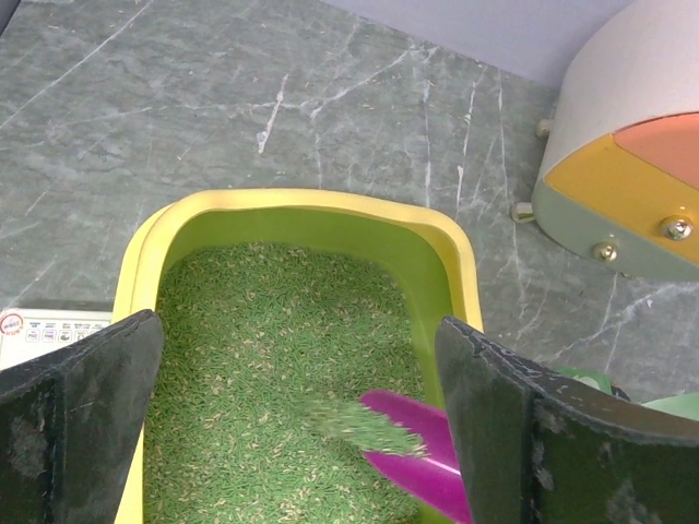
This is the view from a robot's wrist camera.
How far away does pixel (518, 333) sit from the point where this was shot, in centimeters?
Close to 52 cm.
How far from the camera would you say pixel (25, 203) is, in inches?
About 16 in.
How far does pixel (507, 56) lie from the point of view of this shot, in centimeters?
60 cm from the camera.
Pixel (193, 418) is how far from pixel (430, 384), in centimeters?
Best guess: 21 cm.
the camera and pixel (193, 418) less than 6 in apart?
No.
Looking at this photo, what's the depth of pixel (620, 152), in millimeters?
Estimated at 394 mm.
